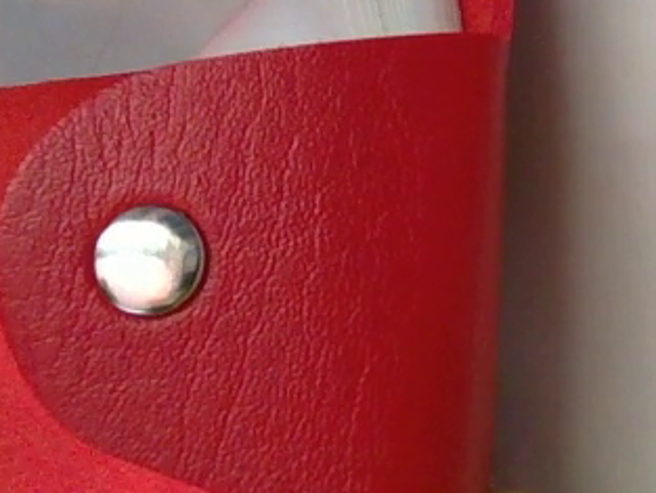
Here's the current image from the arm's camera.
Straight-line distance, the surface at (592, 204) to the surface at (378, 227)? I get 3.0 cm.
Which is the closer of the two, the surface at (592, 204) or the surface at (91, 30)? the surface at (592, 204)
How far away does the surface at (116, 487) sit from the point where this was shot? About 15.0 cm.
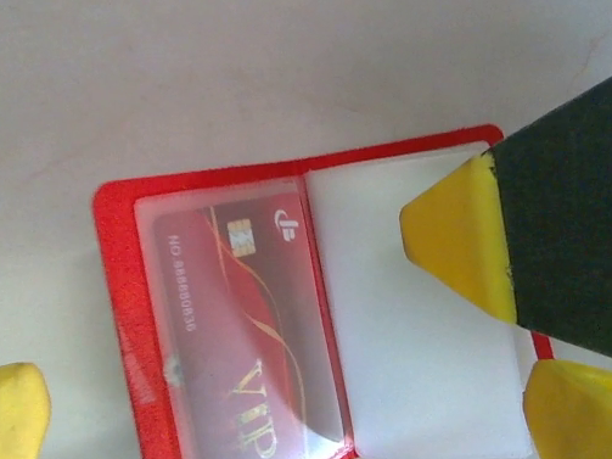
Straight-line distance, the surface at (337, 61) to the surface at (23, 304)? I get 13.6 cm.
Which is the closer of the two, the surface at (331, 115) or the surface at (4, 83)? the surface at (4, 83)
How far away does the surface at (363, 253) sit from the point where this was shot? About 16.4 cm.
